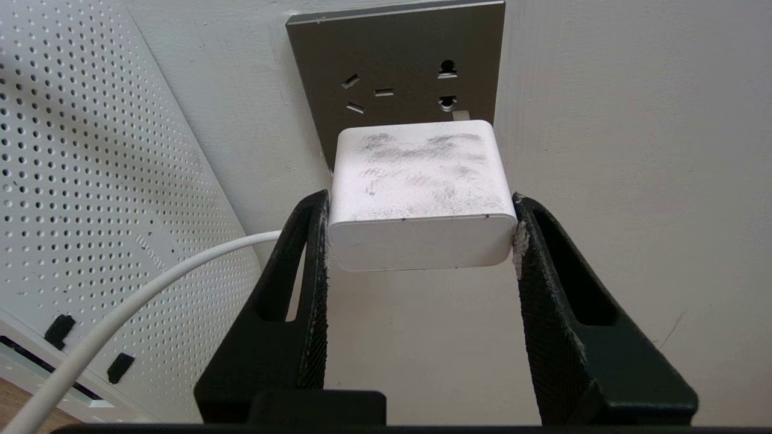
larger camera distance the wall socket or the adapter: The wall socket.
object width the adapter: 5 cm.
